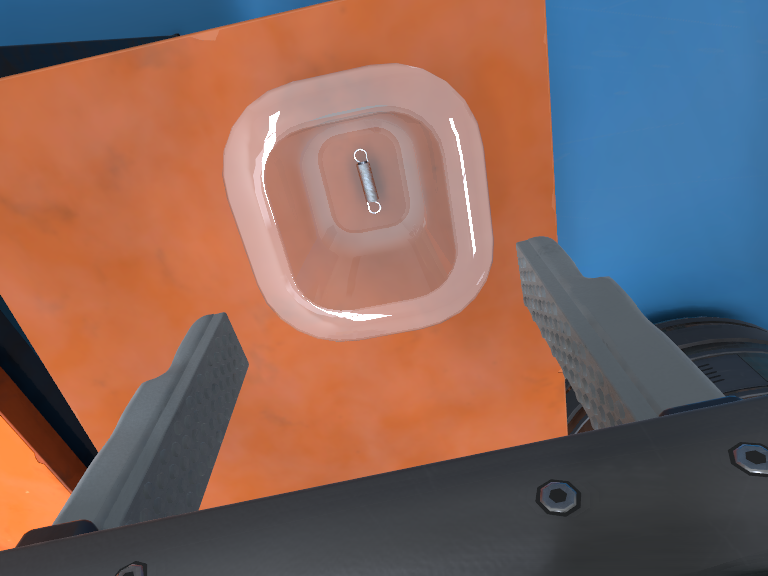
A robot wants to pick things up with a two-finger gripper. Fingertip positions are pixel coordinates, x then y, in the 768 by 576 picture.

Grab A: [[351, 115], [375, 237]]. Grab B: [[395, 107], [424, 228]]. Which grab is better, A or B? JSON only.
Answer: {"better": "A", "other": "misses"}

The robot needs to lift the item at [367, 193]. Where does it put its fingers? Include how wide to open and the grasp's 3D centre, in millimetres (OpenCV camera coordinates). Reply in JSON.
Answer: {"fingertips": [[338, 186], [397, 171]], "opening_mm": 29, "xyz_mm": [-8, -53, 250]}

